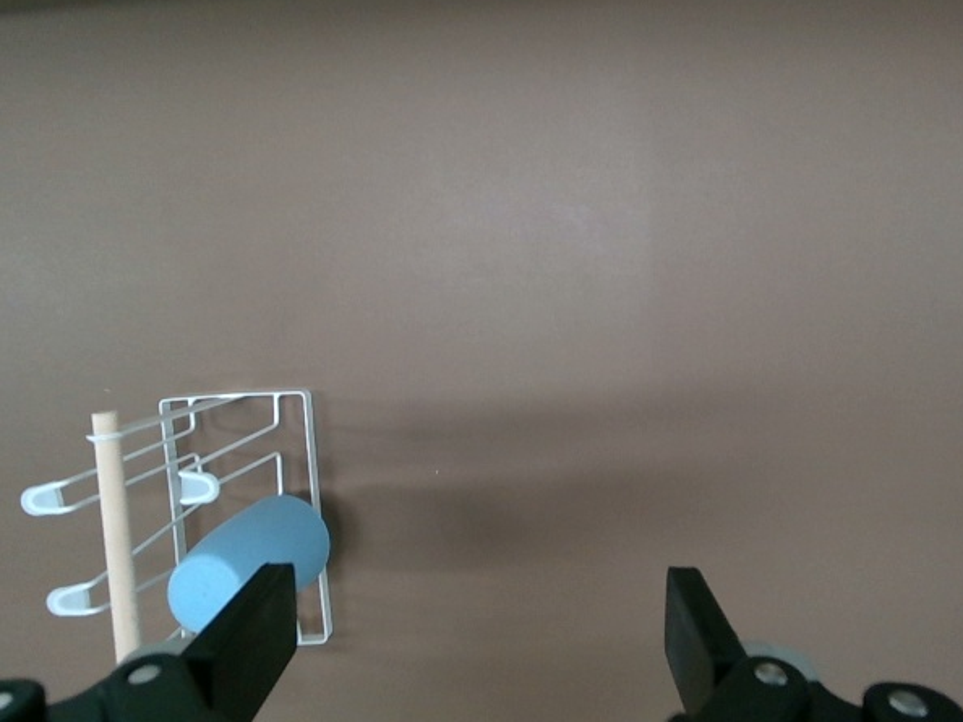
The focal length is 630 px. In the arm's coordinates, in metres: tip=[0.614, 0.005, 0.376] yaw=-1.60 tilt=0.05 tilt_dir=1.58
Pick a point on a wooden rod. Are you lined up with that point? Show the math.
Wooden rod: at (107, 528)
Spot straight below the gripper: (534, 372)
Error right in the picture ≈ -0.256 m
Error up in the picture ≈ -0.068 m
Picture right, in the arm's axes = (cos(yaw), sin(yaw)) = (cos(-1.60), sin(-1.60)) = (-0.029, -1.000)
Picture up, in the arm's axes = (-sin(yaw), cos(yaw)) = (1.000, -0.029)
Move = error right * picture right + error up * picture up = -0.256 * (-0.029, -1.000) + (-0.068) * (1.000, -0.029) = (-0.061, 0.258) m
New position = tip + move = (0.614, 0.005) + (-0.061, 0.258) = (0.553, 0.263) m
Length of the move = sqrt((-0.061)^2 + 0.258^2) = 0.265 m
Lined up (within 0.02 m)? 0.265 >= 0.02, so no
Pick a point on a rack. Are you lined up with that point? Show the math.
Rack: at (308, 455)
Spot straight below the gripper: (534, 372)
Error right in the picture ≈ -0.199 m
Error up in the picture ≈ -0.070 m
Picture right, in the arm's axes = (cos(yaw), sin(yaw)) = (cos(-1.60), sin(-1.60)) = (-0.029, -1.000)
Picture up, in the arm's axes = (-sin(yaw), cos(yaw)) = (1.000, -0.029)
Move = error right * picture right + error up * picture up = -0.199 * (-0.029, -1.000) + (-0.070) * (1.000, -0.029) = (-0.064, 0.201) m
New position = tip + move = (0.614, 0.005) + (-0.064, 0.201) = (0.550, 0.206) m
Length of the move = sqrt((-0.064)^2 + 0.201^2) = 0.211 m
Lined up (within 0.02 m)? 0.211 >= 0.02, so no
